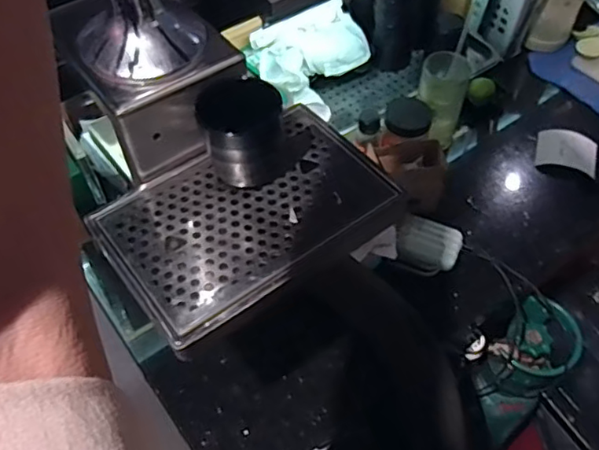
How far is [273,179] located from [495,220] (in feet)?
1.357

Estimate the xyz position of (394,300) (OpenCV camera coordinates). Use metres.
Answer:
(0.116, 0.093, 0.714)

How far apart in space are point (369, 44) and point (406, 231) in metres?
0.373

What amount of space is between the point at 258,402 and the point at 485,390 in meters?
0.446

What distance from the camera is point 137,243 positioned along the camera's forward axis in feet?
1.669

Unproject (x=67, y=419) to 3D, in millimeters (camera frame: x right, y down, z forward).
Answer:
(-45, 38, 112)

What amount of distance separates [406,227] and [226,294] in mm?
382

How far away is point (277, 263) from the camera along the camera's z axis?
1.624 ft

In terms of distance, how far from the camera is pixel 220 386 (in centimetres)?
69.1

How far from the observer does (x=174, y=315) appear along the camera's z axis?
1.519 feet

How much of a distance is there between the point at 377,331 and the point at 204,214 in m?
0.293

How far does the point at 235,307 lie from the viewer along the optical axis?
476 millimetres

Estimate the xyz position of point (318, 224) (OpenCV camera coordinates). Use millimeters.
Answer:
(17, 0, 519)

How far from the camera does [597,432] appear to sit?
0.987 meters

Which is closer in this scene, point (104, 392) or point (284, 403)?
point (104, 392)

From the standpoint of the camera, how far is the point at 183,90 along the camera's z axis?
1.700 ft

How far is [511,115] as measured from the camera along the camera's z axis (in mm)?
1230

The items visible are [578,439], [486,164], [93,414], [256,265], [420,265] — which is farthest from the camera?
[578,439]

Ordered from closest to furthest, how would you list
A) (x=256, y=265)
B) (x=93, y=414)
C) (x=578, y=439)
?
(x=93, y=414), (x=256, y=265), (x=578, y=439)

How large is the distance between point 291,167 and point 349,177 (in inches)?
2.29

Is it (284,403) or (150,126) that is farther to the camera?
(284,403)

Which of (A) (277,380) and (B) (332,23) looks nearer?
(A) (277,380)

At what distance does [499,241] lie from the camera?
818mm
